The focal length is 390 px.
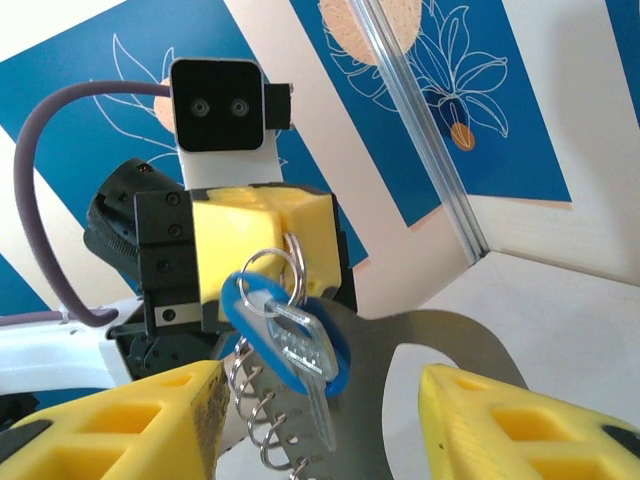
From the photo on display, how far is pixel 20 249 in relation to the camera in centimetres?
63.9

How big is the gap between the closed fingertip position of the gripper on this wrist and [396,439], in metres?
0.542

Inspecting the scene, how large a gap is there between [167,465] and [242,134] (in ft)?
0.504

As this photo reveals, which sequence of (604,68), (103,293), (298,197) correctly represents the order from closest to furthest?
(298,197) < (604,68) < (103,293)

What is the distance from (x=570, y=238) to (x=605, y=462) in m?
0.715

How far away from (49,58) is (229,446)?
0.762 metres

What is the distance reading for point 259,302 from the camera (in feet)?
0.373

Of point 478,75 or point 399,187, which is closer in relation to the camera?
point 478,75

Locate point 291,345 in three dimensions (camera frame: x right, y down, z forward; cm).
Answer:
(-0.7, 2.9, 10.6)

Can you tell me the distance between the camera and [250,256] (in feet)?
0.375

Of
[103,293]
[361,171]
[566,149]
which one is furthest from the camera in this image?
[361,171]

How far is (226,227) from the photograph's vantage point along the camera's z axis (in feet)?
0.397

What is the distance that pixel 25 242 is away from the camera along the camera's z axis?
64.1 cm

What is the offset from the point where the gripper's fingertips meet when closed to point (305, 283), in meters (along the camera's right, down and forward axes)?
(-0.005, -0.021, 0.019)

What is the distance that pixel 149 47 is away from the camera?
2.144 feet

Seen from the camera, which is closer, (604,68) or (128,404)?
(128,404)

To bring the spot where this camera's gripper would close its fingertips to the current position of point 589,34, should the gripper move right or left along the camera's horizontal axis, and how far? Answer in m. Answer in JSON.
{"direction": "right", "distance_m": 0.314}

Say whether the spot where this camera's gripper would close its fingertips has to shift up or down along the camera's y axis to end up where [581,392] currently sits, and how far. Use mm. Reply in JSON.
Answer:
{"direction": "down", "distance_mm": 155}

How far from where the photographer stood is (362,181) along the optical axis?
807mm

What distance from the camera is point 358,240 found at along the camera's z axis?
2.698ft

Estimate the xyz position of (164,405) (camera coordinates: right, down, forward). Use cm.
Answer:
(-2.8, 3.0, 7.0)

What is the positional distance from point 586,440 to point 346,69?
0.789m

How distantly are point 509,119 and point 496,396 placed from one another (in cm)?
65.6

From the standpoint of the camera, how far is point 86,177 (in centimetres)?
65.2

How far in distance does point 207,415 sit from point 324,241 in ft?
0.224

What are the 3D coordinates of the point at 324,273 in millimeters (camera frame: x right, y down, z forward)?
(2, 11, 131)

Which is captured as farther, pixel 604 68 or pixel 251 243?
pixel 604 68
